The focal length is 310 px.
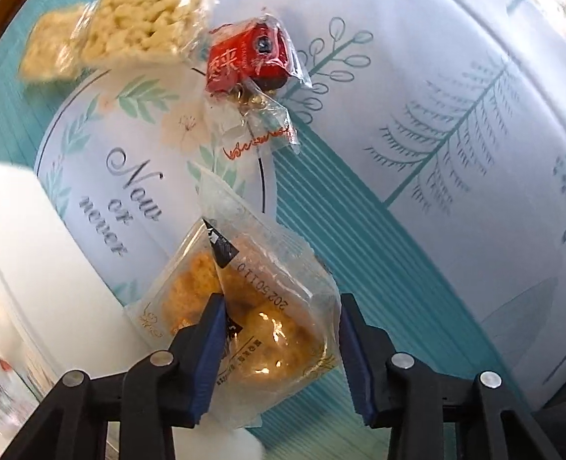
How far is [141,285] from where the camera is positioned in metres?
0.172

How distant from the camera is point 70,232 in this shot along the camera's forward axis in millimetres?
175

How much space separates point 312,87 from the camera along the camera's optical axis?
0.488 feet

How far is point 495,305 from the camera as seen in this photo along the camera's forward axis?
0.147m

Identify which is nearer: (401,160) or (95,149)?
(401,160)

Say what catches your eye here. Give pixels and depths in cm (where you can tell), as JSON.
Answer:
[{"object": "red candy packet", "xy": [252, 56], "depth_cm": 12.1}, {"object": "clear-wrapped pastry packet", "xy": [250, 311]}]

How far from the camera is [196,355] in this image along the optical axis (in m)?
0.083

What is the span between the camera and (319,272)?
117 millimetres

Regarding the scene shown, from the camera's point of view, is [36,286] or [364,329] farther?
[36,286]

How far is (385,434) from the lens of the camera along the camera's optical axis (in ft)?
0.534

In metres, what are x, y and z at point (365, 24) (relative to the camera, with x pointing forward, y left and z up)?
(0.141, -0.047, 0.117)

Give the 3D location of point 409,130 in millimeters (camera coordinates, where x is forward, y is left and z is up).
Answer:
(145, -67, 52)

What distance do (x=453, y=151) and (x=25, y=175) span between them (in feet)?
0.913

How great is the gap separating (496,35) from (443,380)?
0.199 metres

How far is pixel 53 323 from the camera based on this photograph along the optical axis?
11.2 centimetres

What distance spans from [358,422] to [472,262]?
4.77 inches

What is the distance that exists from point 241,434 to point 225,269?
11.9 cm

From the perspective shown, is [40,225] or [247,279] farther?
[40,225]
